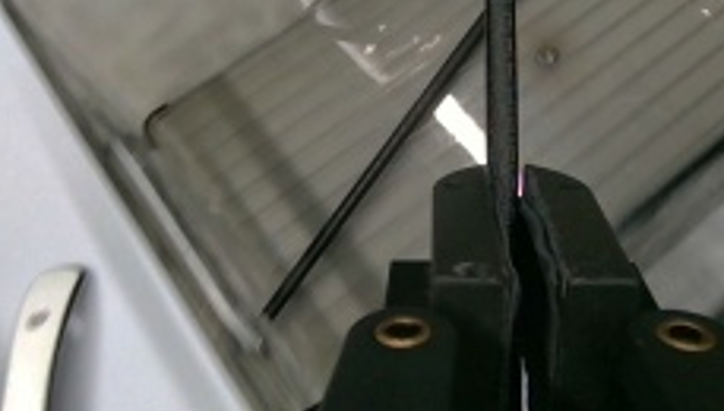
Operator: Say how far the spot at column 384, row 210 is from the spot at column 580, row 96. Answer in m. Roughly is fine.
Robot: 0.08m
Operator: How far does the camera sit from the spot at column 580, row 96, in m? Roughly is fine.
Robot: 0.23m
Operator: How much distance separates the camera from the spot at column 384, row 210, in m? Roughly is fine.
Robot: 0.22m
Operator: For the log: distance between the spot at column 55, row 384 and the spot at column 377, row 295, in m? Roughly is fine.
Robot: 0.10m
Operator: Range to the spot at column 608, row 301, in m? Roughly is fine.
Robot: 0.07m
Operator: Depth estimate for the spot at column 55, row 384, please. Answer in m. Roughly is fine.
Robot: 0.22m
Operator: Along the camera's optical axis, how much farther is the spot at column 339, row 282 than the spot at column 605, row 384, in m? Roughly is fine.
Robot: 0.15m
